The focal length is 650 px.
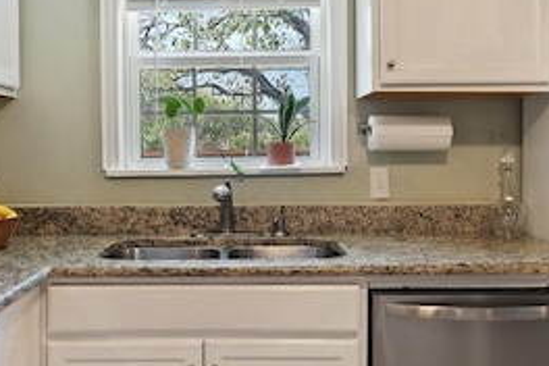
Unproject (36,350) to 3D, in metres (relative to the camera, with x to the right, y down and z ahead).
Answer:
(-0.65, 0.45, 1.77)

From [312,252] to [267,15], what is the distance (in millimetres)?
945

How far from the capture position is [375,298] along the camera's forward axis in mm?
1822

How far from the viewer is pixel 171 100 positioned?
2.42 m

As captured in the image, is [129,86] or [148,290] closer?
[148,290]

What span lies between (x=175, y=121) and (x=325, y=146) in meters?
0.59

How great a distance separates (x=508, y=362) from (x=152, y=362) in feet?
3.20

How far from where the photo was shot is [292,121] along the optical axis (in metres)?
2.51

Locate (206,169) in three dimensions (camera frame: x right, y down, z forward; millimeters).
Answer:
(-256, -54, 2439)

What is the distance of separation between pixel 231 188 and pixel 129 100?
1.77ft

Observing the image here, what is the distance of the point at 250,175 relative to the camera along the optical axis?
2447 mm

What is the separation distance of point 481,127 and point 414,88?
49 centimetres

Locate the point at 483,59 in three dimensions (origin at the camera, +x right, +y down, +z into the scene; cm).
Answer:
(67, -40, 209)

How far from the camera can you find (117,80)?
2436 millimetres

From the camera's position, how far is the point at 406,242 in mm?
2230

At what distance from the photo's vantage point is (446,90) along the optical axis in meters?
2.12

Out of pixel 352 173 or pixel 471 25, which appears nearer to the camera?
pixel 471 25

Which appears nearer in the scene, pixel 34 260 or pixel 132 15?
pixel 34 260

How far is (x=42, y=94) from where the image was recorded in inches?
95.4

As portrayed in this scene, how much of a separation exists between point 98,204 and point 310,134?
0.86 meters

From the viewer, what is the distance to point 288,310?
1815mm
